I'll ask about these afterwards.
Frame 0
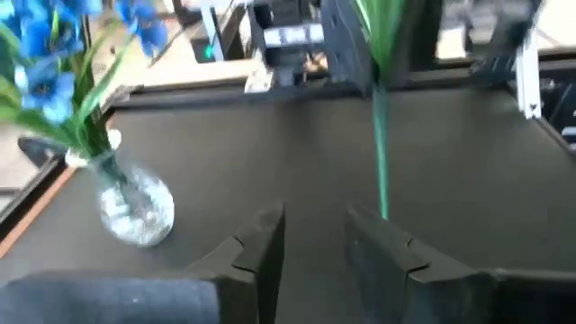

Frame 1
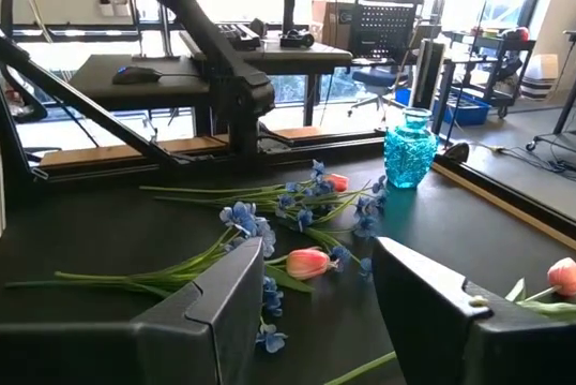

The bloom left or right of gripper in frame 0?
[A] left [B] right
A
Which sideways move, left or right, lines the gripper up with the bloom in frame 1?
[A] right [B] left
A
